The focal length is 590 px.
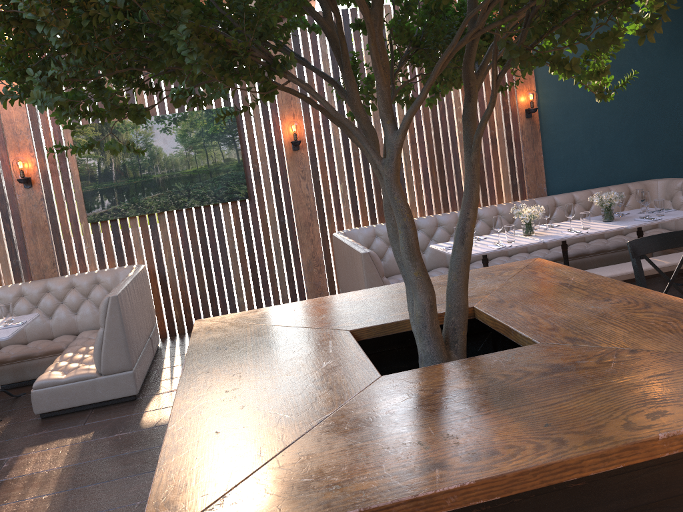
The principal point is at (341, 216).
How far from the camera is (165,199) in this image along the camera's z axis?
616cm

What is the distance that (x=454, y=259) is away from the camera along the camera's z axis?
2.04 meters

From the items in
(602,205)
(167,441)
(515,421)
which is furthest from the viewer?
(602,205)

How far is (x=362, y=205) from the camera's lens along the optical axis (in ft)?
21.7

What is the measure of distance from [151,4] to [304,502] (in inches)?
50.5

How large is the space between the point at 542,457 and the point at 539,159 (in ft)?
20.2

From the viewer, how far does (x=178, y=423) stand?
5.39ft

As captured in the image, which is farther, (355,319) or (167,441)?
(355,319)

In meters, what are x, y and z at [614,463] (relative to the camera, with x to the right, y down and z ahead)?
(0.56, 0.51, 1.22)

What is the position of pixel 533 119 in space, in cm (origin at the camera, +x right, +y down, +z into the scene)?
(225, -113, 689)

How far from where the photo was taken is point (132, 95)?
6087 mm

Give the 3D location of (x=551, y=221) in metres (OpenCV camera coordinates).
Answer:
(2.40, 0.05, 6.76)

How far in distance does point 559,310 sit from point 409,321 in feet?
1.83

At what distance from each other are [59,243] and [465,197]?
17.2 feet

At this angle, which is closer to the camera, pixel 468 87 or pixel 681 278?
pixel 468 87

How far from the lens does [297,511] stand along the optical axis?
115 centimetres

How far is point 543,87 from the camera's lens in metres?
6.94

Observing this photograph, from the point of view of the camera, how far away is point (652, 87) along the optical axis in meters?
7.19

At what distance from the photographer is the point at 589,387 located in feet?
4.94

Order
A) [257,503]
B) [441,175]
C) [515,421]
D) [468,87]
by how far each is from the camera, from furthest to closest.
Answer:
[441,175], [468,87], [515,421], [257,503]

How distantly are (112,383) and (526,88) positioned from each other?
209 inches

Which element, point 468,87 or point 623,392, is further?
point 468,87

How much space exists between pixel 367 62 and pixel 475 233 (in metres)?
2.25
